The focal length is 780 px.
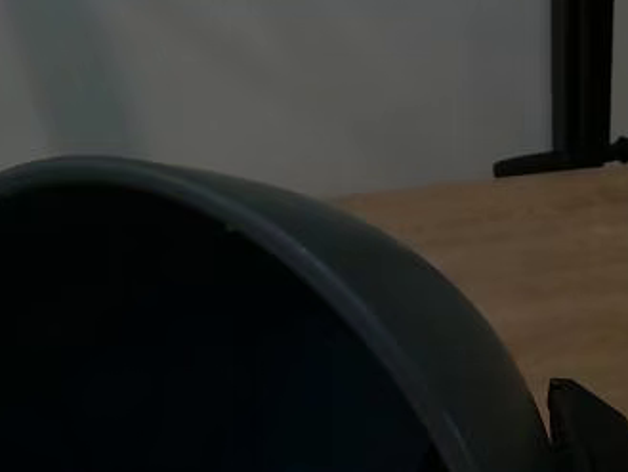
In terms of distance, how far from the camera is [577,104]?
87.2 cm

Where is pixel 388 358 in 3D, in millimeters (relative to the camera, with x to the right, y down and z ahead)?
(6, 10, 60)

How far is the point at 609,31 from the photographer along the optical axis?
84.8cm

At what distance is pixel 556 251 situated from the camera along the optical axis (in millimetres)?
463

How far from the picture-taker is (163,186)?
0.232ft

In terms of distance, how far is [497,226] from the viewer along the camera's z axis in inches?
19.92

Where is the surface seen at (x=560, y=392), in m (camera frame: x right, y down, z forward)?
(0.031, 0.019, 0.091)

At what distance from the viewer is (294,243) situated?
0.210 feet

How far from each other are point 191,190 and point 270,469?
0.263 feet

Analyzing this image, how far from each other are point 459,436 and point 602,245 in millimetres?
437

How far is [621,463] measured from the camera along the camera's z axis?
7.4 cm

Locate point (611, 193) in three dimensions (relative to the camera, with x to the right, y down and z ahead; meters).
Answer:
(0.212, -0.031, 0.529)

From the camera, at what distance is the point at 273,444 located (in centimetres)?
13.5

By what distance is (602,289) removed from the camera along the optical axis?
411 millimetres
